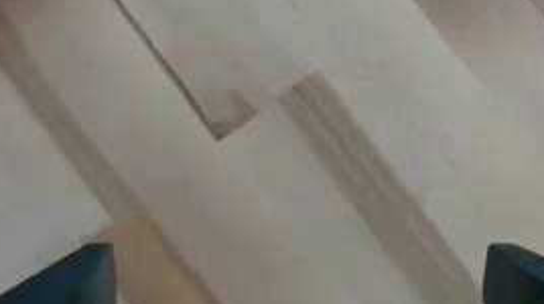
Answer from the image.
<question>Quick one: depth of the spot at <335, 21> in inches?</question>
<answer>9in</answer>
<question>How far off is the spot at <325, 153> from whoever took this picture in inches?</question>
<answer>9in</answer>
<question>How far does the camera sit from the spot at <15, 110> in inches?</question>
<answer>9in</answer>
<question>What depth does the camera see the spot at <429, 282> at in inches?</question>
<answer>9in</answer>
<question>Tell me how far into the scene the spot at <17, 175> sits, measured from the camera. I need it in inches.</question>
<answer>9in</answer>
